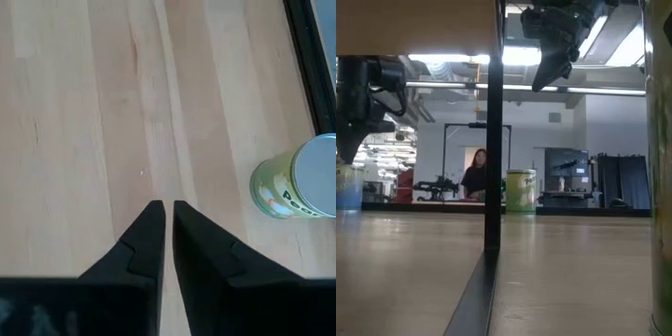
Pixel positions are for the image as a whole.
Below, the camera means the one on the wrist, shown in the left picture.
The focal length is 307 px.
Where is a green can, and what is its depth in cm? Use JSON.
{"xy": [316, 179], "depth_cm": 24.3}
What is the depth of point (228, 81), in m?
0.359
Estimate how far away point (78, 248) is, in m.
0.325
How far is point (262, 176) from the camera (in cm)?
30.7
